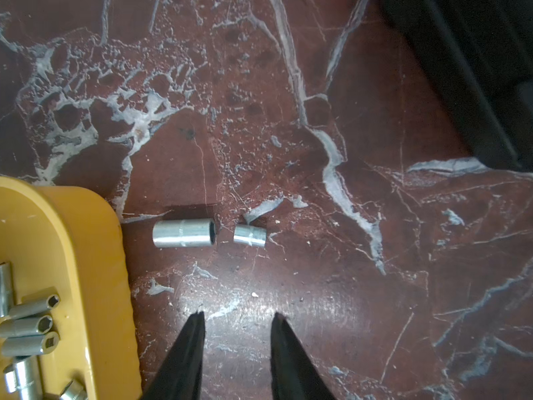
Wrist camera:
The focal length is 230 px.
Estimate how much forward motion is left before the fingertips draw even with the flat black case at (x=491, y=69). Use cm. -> Approximately 6.3 cm.
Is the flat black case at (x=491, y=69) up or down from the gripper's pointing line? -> Up.
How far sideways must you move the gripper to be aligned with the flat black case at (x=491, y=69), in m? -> Right 0.125 m.
